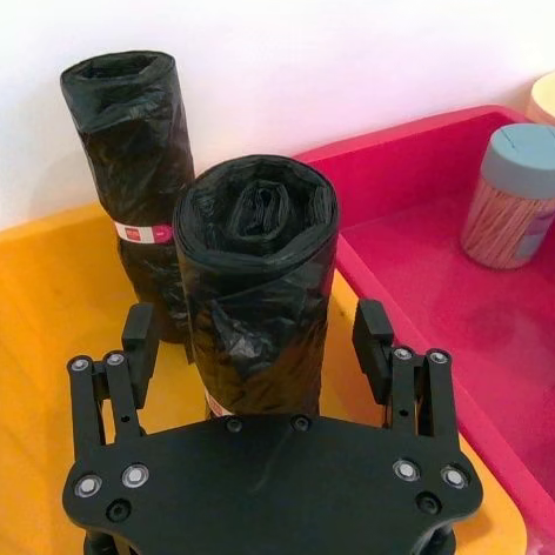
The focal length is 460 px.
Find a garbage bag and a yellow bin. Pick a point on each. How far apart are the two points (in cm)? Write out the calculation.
Garbage bag: pixel (259, 283), depth ≈ 10.2 cm
Yellow bin: pixel (20, 343), depth ≈ 26.4 cm
Gap across the image ≈ 13.6 cm
Depth gap = 26.4 - 10.2 = 16.2 cm
Total distance = √(gap across the image² + depth gap²) = √(13.6² + 16.2²) = 21.2 cm
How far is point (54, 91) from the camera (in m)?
0.243
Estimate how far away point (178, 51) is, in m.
0.248
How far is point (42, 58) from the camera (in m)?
0.231
